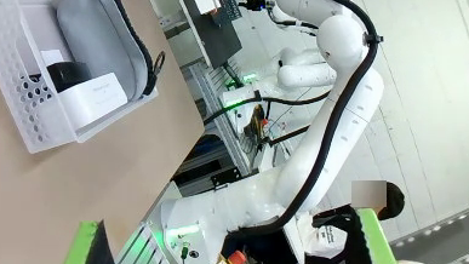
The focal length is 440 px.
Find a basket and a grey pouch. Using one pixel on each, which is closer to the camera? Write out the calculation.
Basket: at (13, 12), depth ≈ 44.0 cm
Grey pouch: at (102, 39), depth ≈ 64.1 cm
Comparison: 44.0 < 64.1
Closer to the camera: basket
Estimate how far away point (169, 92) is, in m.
1.008
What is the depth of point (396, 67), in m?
3.211
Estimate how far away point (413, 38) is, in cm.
314.0
